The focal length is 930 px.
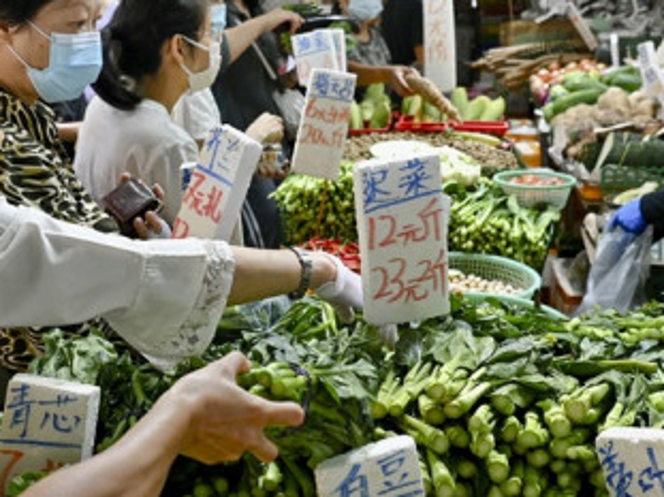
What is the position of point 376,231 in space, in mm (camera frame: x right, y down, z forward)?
(96, -37, 1991)

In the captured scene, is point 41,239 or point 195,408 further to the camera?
point 41,239

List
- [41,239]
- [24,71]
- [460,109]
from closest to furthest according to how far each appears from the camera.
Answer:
1. [41,239]
2. [24,71]
3. [460,109]

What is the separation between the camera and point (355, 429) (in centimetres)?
172

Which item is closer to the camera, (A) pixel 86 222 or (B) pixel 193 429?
(B) pixel 193 429

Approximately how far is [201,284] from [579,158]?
15.1 ft

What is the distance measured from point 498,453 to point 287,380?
17.2 inches

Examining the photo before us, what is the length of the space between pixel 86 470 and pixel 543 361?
1188 mm

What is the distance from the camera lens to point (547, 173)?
500 centimetres

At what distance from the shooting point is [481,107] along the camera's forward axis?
728 centimetres

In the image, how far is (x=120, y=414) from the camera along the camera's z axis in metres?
2.01

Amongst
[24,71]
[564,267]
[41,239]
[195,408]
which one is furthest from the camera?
[564,267]

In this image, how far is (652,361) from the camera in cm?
213

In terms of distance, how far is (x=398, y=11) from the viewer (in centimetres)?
907

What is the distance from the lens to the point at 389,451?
159 centimetres

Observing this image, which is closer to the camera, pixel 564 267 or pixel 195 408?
pixel 195 408

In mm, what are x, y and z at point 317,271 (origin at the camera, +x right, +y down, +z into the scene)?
(-36, 57, 2281)

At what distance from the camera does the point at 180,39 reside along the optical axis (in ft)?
10.6

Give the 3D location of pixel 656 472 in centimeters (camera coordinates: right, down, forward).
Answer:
(52, 36, 149)

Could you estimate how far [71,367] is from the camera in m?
2.04

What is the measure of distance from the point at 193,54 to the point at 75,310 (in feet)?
5.59

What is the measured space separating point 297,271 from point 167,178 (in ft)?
3.49

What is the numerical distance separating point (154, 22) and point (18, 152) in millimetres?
1102
